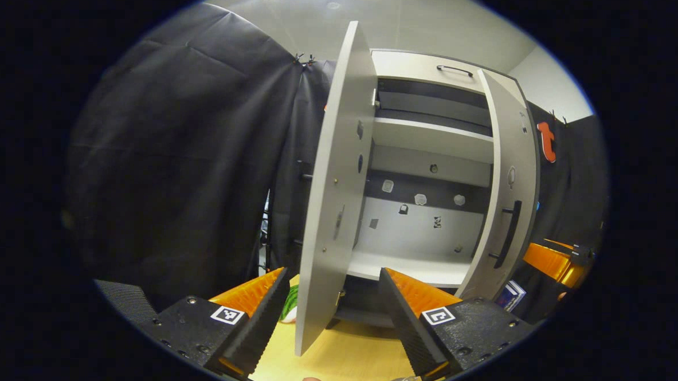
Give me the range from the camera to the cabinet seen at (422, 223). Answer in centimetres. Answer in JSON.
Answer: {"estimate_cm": 63.0}
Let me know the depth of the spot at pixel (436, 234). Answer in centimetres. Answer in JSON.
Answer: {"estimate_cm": 60.9}
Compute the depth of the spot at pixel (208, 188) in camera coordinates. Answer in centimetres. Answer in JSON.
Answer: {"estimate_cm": 50.6}
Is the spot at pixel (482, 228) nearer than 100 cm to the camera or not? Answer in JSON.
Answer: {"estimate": true}
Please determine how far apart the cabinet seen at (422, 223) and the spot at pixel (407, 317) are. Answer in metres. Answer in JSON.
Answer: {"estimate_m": 0.628}
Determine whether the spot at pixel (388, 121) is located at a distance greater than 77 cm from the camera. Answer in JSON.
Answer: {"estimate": false}
